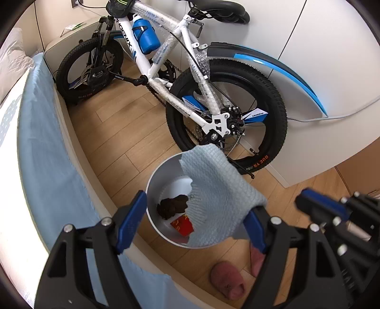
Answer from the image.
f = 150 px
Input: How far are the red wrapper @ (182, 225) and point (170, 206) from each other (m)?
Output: ~0.085m.
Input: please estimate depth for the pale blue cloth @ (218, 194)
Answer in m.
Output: ~0.126m.
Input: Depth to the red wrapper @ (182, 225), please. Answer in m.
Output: ~0.467m.
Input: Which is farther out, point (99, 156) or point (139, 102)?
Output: Point (139, 102).
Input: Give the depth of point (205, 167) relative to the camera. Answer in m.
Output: ~0.137m.
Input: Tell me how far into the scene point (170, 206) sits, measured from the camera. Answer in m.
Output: ~0.502m.
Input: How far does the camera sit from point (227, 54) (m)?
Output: ~0.295m.
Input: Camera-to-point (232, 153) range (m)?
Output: ~0.664m.
